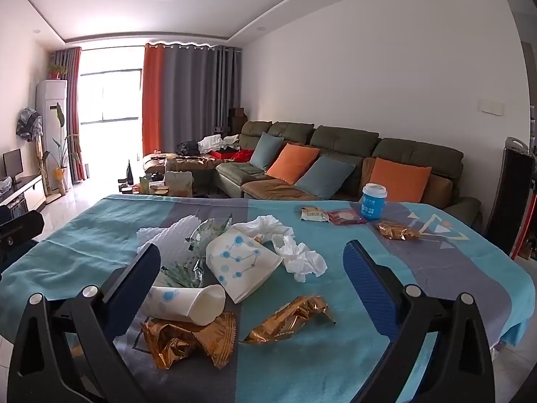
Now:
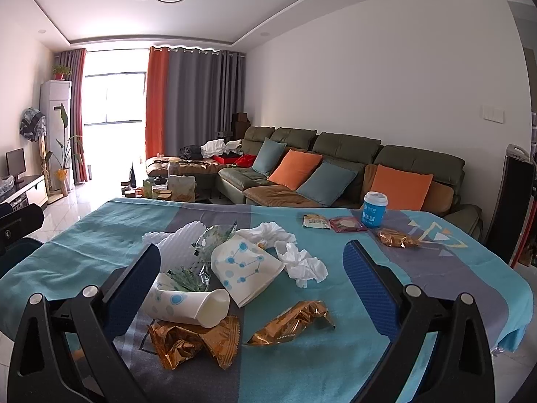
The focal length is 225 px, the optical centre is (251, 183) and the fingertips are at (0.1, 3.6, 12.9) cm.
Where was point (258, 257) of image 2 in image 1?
[254, 251]
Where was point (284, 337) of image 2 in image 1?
[282, 335]
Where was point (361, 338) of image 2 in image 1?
[362, 334]
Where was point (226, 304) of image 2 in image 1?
[222, 301]
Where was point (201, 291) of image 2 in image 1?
[195, 287]
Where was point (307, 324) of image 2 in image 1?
[306, 321]
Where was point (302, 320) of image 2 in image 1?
[300, 316]
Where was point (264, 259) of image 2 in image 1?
[261, 253]
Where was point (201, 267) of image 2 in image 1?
[196, 262]
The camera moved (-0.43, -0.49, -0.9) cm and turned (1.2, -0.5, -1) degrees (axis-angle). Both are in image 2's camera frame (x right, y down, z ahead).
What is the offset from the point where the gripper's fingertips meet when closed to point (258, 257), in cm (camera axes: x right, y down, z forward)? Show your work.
Match in image 1: (254, 251)
Lens distortion: small
Without the rotation = (254, 251) rotated by (-1.2, 0.5, 1) degrees = (255, 256)
Parallax in x = 255 - 258 = -3 px, too small to triangulate
Depth ≈ 28.2 cm
Right of the camera ≈ 1.0 cm
Down from the camera ≈ 9.7 cm
From the fingertips = (right, down, depth) - fingertips = (1.0, 9.7, 28.2) - (0.1, 3.6, 12.9) = (0.9, 6.1, 15.3) cm
Between the fingers? no
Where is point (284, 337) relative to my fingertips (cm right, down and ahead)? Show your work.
Match in image 1: (282, 335)
Lens distortion: too large to triangulate
Depth ≈ 16.9 cm
Right of the camera ≈ 3.1 cm
Down from the camera ≈ 14.2 cm
From the fingertips = (right, down, depth) - fingertips = (3.1, 14.2, 16.9) - (0.1, 3.6, 12.9) = (3.0, 10.6, 4.0) cm
Between the fingers? no
